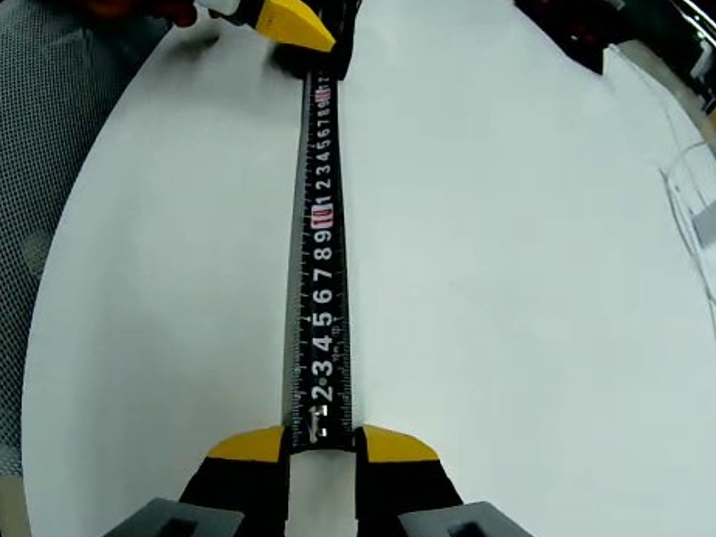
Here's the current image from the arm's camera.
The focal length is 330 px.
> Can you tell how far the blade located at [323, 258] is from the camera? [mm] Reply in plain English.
Looking through the camera, the blade located at [323, 258] is about 134 mm away.
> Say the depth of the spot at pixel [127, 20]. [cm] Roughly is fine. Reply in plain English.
The camera is separated from the spot at pixel [127, 20] by 20 cm.
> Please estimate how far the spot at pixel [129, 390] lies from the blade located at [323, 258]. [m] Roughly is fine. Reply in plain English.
The estimated distance from the blade located at [323, 258] to the spot at pixel [129, 390] is 0.11 m.
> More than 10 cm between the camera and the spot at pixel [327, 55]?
yes
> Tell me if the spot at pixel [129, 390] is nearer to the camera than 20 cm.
yes
